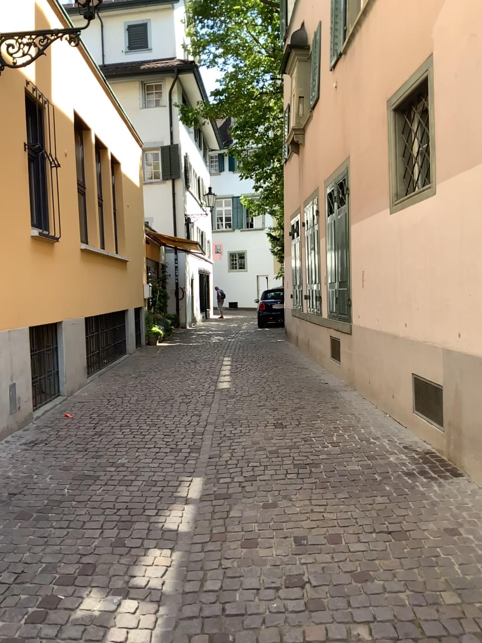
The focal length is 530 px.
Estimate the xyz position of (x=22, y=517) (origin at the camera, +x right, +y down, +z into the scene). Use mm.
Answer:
(-1397, 1259, 3396)

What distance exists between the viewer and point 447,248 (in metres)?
4.11

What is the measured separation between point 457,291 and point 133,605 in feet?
9.87

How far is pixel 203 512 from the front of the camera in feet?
11.4

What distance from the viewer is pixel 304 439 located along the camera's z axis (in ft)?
16.1

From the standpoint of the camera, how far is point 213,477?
4070 mm

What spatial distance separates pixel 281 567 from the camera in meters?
2.75

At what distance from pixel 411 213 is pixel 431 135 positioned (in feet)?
2.37

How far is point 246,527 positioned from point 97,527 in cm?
91

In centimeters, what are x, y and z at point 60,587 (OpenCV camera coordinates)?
(-90, 133, 264)

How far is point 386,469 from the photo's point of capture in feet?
13.2

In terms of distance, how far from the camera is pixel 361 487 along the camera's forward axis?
3.72 m

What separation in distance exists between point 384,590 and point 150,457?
8.23 feet

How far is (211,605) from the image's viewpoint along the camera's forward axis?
8.15ft

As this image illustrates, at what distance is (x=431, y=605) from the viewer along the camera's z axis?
2369 millimetres

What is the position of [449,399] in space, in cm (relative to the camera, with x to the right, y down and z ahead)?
(162, 62, 416)

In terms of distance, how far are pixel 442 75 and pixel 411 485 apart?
3.01 metres
